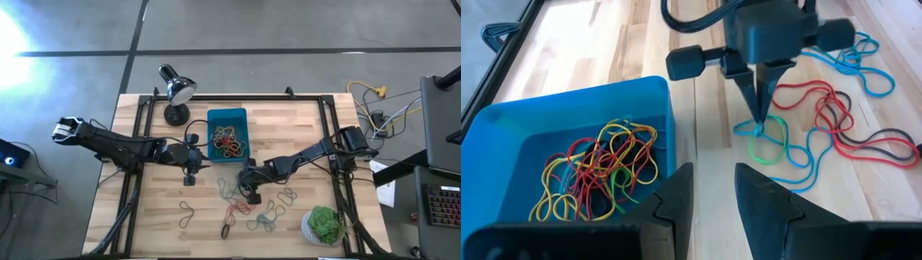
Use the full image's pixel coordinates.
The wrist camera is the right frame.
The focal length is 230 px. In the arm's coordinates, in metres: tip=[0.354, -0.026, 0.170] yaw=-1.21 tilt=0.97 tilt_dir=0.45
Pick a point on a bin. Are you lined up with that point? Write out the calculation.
Bin: at (548, 108)
Going straight down, the gripper lands at: (725, 240)
Gap right in the picture ≈ -0.222 m
Gap up in the picture ≈ 0.160 m
Picture right, in the arm's axes = (cos(yaw), sin(yaw)) = (cos(-1.21), sin(-1.21)) = (0.353, -0.936)
Picture up, in the arm's axes = (-sin(yaw), cos(yaw)) = (0.936, 0.353)
Move = gap right · picture right + gap up · picture up = -0.222 · (0.353, -0.936) + 0.160 · (0.936, 0.353) = (0.071, 0.264) m
Goal = tip + move = (0.354, -0.026) + (0.071, 0.264) = (0.425, 0.238) m
Distance to move = √(0.071² + 0.264²) = 0.273 m
Lined up (within 0.02 m)? 0.273 ≥ 0.02, so no
